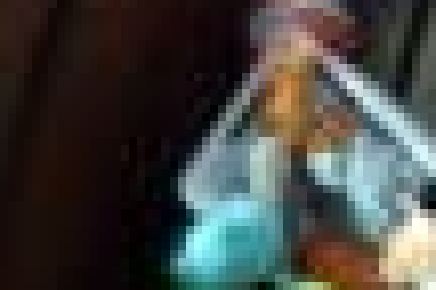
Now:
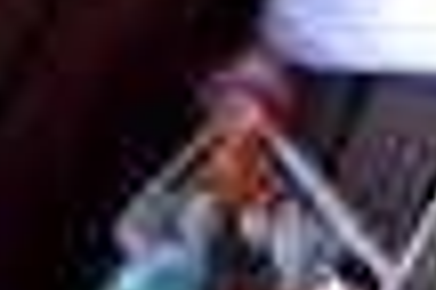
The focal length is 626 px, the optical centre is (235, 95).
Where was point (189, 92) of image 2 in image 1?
[238, 30]
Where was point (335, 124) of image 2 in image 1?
[397, 50]
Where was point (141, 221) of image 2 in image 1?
[204, 177]
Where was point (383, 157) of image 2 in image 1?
out of view
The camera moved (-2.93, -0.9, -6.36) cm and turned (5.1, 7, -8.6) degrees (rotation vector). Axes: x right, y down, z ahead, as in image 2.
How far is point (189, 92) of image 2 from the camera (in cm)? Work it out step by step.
In image 1: (238, 30)
Lens distortion: small
Without the rotation = (238, 30) rotated by (-5.1, -7, 8.6) degrees = (167, 81)
Disparity in x = 167 - 189 = -22 px
Pixels from centre = 167 - 235 = -68 px
Depth = (focal length * move right - pixels from centre * move ahead) / disparity = (626 * (-2.93) - (-68) * (-6.36)) / (-22) = (-1834.18 - 432.48) / (-22) = -2266.66 / (-22) = 103.0 cm
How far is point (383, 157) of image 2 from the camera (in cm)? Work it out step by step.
In image 1: out of view, so can't triangulate
Estimated depth: about 84.2 cm
